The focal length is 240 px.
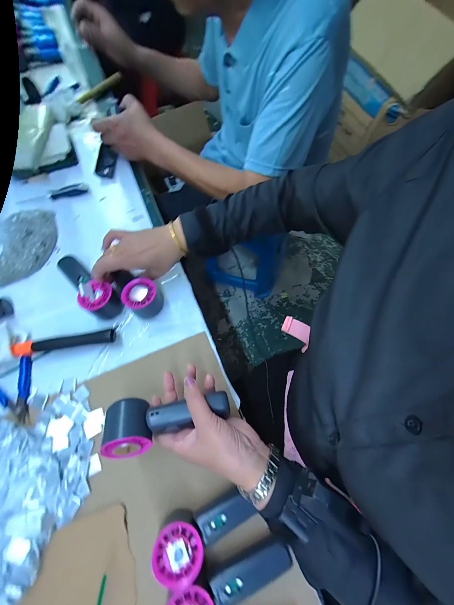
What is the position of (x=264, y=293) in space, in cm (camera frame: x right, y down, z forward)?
(19.4, -4.7, 126.0)

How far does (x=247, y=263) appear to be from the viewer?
1.311 metres

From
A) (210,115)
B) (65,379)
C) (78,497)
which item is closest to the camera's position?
(78,497)

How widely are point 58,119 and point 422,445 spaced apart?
3.059 feet

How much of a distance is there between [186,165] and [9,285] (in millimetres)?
427

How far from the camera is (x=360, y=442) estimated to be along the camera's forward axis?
0.676 ft

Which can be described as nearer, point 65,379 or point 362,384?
point 362,384

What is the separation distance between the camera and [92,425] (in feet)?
1.214

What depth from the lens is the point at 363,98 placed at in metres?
1.154

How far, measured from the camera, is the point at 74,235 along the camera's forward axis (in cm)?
51.8

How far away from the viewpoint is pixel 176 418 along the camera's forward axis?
0.302m

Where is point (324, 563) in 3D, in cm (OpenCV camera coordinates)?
(9.7, 25.9, 24.0)

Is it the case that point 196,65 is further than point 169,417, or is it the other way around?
point 196,65

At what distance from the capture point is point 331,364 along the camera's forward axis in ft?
0.791

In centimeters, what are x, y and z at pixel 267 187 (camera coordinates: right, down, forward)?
(6.4, -17.8, 37.5)

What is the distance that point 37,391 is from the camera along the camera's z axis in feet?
1.263

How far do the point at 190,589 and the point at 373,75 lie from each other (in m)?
1.708

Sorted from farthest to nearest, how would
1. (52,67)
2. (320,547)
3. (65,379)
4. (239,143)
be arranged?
(52,67) > (239,143) > (65,379) > (320,547)

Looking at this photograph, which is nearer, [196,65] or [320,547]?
[320,547]

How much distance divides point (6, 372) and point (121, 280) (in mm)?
243

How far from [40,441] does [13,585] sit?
150 millimetres

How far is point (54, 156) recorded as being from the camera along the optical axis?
1.825 feet

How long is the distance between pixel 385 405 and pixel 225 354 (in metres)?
0.934
